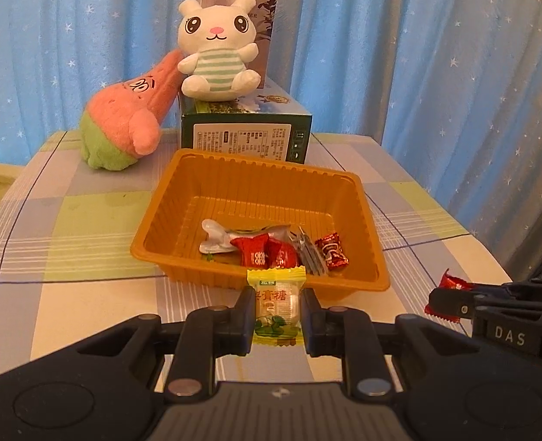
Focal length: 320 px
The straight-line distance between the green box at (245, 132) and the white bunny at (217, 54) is 12.8 centimeters.
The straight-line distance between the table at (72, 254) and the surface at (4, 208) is 19.2 centimeters.
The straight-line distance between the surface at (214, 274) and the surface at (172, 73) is 38.9 centimeters.
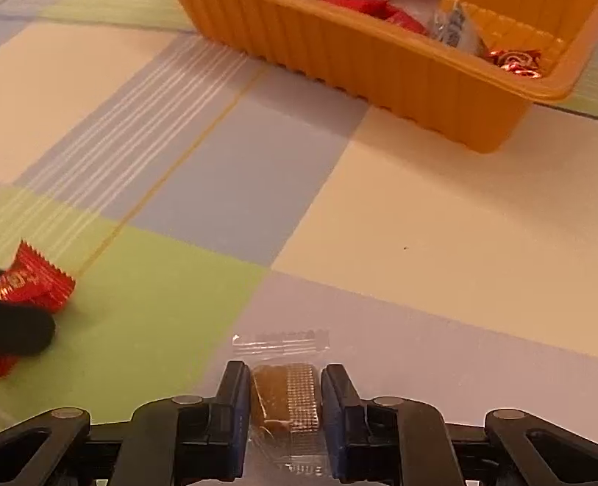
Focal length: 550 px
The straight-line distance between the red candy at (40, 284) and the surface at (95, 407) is 5.1 centimeters.
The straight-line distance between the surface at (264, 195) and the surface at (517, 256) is 11.5 centimeters.
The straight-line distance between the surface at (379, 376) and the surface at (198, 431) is 10.6 centimeters.
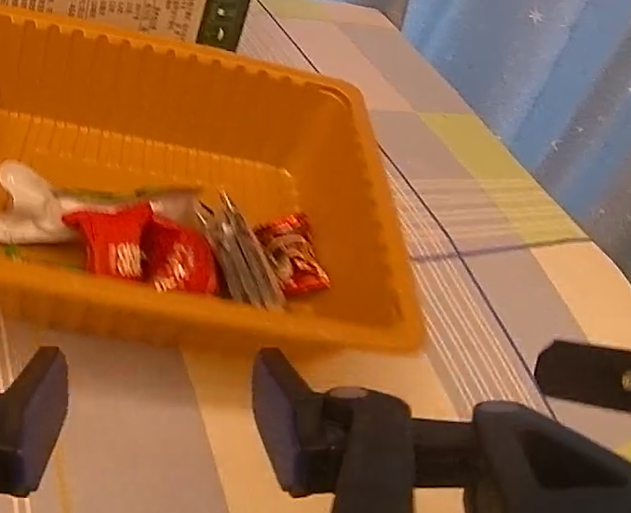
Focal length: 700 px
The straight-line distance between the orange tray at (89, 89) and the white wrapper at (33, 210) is 11.3 centimeters.
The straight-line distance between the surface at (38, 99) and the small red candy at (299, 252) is 19.2 centimeters.
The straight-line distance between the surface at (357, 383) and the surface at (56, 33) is 27.4 centimeters.
